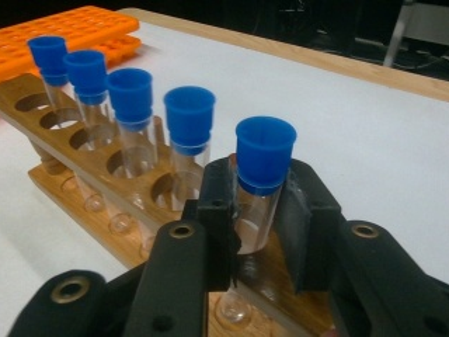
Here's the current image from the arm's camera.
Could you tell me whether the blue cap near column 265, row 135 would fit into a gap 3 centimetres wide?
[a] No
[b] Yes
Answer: b
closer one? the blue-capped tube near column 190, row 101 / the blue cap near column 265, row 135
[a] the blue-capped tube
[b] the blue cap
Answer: b
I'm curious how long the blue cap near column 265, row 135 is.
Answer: 2.0 centimetres
